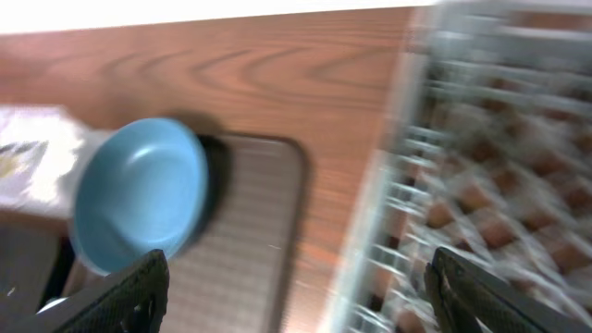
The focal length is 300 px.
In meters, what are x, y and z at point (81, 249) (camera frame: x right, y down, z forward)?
(-0.265, 0.106, 0.373)

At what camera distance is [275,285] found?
332mm

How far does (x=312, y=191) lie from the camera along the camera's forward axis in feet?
1.17

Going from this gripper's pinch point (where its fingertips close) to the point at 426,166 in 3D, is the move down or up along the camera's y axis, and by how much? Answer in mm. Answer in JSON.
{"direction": "up", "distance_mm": 34}

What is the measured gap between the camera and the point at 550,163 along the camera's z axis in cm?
28.0

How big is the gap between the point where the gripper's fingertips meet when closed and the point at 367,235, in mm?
146

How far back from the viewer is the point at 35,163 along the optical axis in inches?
20.29

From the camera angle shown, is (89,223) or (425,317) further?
(89,223)

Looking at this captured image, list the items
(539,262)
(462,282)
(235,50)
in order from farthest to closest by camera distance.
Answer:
1. (235,50)
2. (539,262)
3. (462,282)

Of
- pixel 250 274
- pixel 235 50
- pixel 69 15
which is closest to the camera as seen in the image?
pixel 250 274

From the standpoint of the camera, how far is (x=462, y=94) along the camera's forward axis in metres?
0.32

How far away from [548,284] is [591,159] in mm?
122

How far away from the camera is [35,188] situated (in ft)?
1.62

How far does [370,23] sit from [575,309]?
0.37 metres

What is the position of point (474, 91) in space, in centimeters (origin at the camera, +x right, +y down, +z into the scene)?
(19.3, -7.9, 31.8)

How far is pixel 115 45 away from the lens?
55.9 centimetres

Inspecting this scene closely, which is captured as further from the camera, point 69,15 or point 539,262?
point 69,15

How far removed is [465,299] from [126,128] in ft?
1.45

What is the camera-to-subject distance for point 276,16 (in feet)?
1.50

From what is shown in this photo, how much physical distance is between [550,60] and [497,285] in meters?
0.33

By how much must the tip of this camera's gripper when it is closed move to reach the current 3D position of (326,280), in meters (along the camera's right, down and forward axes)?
(0.035, 0.089, 0.225)

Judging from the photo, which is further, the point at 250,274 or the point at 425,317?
the point at 250,274

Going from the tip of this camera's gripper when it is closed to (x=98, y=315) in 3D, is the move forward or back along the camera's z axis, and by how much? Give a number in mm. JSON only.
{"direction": "back", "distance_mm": 32}

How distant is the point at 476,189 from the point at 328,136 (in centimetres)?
16.8

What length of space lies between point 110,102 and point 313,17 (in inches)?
14.55

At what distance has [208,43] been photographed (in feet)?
1.59

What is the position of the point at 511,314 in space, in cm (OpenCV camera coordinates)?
(4.6, 3.2, 6.3)
